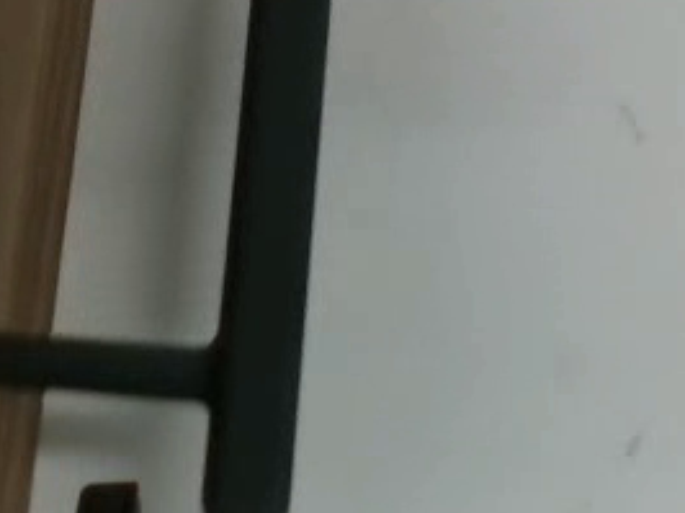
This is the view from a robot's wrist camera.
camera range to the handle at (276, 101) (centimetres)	26.9
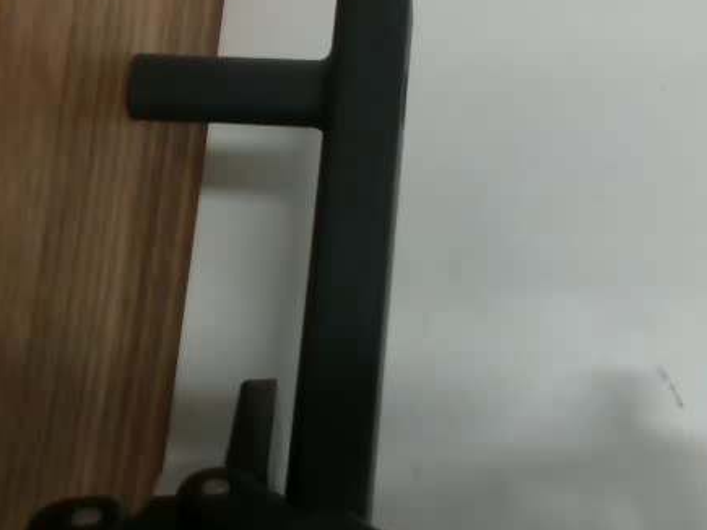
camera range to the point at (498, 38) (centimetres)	24.7
